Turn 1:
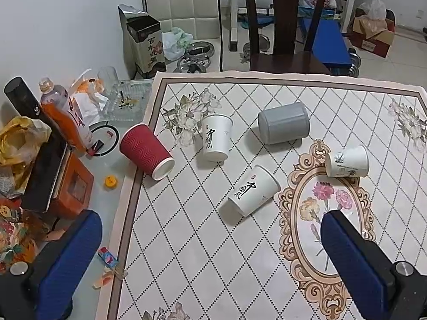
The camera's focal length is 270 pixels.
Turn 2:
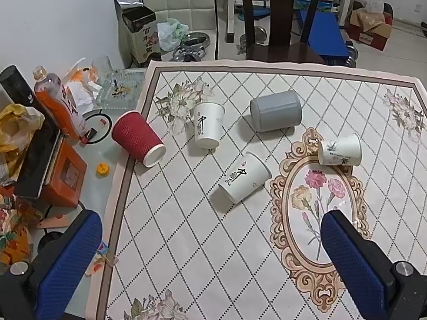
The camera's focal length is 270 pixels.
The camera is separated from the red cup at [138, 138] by 56.0 centimeters.
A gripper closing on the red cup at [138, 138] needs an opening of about 7.4 centimeters.
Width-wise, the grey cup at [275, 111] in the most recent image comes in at 8.3 centimeters.
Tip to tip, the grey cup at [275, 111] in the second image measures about 11.8 centimeters.
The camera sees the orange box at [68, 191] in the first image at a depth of 49.0 centimeters.
